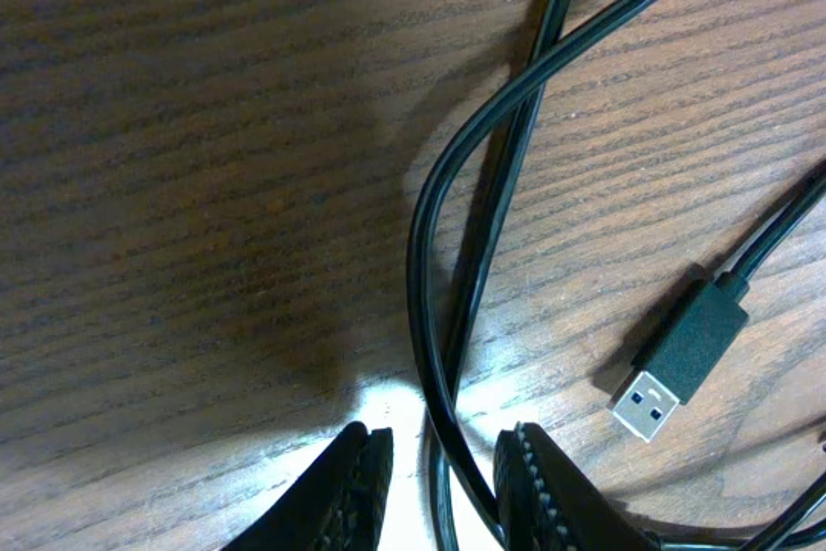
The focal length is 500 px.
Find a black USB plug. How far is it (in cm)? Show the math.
Pixel: (679, 354)
Endpoints: (626, 425), (740, 277)
Span in pixels = sqrt((740 - 626)^2 + (425 - 277)^2) = 187 px
True span ≈ 4.7 cm
Distance = focal length * true span / span in pixels = 500 * 4.7 / 187 = 12.6 cm
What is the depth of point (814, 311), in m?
0.141
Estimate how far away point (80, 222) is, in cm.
8.0
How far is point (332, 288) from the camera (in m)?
0.096
